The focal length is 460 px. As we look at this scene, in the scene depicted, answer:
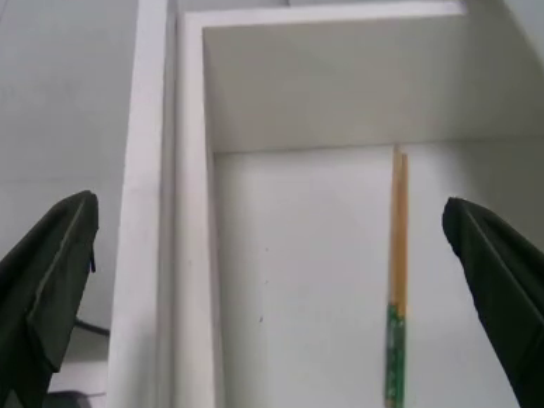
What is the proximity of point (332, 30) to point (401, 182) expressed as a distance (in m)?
0.152

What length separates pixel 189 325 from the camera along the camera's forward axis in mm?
190

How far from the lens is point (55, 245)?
0.099m

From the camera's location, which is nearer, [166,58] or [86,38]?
[166,58]

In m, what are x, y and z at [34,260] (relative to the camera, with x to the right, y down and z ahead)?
(-0.051, 0.012, 0.095)

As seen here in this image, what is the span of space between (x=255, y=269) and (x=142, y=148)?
179 mm

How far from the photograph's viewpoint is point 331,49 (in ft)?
1.128

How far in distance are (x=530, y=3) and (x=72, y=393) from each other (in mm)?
505

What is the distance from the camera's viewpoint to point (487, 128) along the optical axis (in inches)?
16.51

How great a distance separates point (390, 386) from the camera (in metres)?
0.314

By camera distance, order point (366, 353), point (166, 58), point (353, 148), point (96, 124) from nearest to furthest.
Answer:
point (166, 58) < point (366, 353) < point (353, 148) < point (96, 124)

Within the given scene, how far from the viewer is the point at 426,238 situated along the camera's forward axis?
38.7 centimetres

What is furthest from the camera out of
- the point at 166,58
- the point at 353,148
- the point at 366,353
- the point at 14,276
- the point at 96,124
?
the point at 96,124

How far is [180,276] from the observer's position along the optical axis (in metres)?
0.202

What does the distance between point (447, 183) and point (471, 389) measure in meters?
0.178

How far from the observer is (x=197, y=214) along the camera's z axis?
22.5 centimetres

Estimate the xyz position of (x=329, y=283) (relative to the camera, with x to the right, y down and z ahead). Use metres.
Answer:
(0.044, 0.062, 0.360)

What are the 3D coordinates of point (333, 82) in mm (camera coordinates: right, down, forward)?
(48, -95, 367)

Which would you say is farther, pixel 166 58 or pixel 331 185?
pixel 331 185

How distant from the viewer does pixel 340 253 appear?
0.374 metres

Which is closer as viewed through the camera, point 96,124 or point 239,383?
point 239,383

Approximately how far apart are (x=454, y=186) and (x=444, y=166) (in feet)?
0.073

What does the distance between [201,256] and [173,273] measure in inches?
0.72
